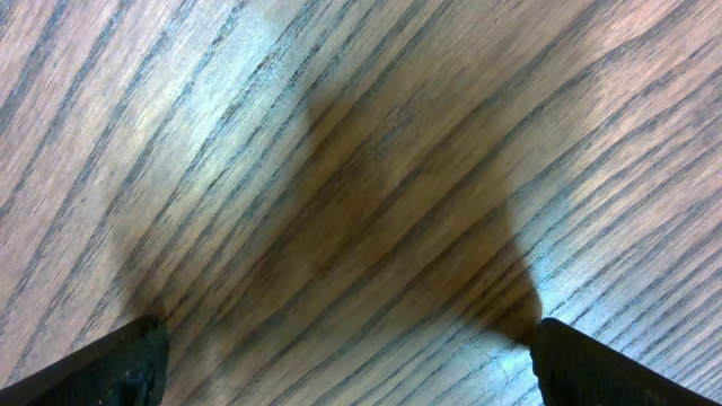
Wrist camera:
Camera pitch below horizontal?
74°
